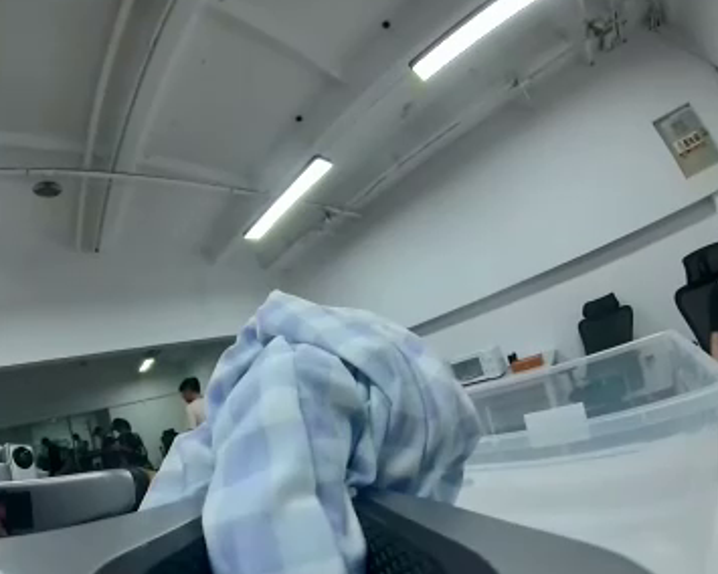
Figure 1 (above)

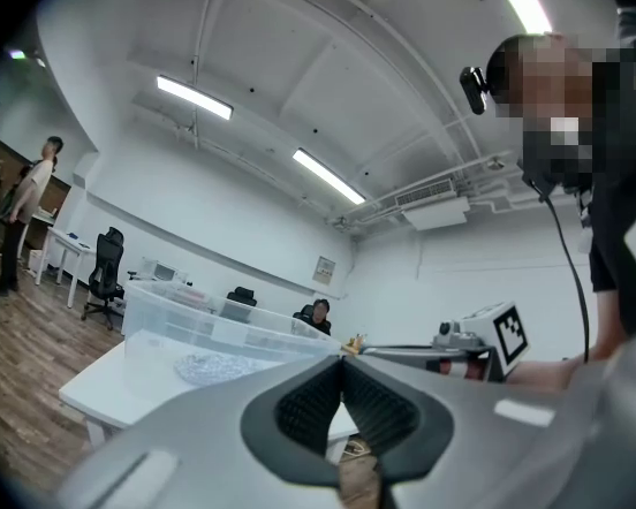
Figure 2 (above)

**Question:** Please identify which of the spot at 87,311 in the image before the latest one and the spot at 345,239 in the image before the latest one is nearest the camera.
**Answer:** spot at 87,311 in the image before the latest one

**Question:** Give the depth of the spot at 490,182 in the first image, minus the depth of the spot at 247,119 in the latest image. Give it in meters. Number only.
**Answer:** 1.0

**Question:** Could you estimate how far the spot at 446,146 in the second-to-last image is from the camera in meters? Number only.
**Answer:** 3.3

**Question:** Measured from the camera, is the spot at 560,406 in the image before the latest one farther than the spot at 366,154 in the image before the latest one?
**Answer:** no

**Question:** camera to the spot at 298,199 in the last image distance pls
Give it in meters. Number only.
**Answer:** 3.6

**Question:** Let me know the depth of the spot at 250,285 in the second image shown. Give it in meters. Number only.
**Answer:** 3.1

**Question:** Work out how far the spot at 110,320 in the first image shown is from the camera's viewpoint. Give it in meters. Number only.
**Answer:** 2.6

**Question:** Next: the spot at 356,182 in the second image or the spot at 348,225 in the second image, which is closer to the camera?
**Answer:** spot at 356,182 in the second image

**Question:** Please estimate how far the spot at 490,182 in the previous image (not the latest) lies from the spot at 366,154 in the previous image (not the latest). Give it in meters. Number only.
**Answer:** 1.3

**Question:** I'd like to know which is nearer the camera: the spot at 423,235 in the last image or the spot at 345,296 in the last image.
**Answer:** spot at 423,235 in the last image

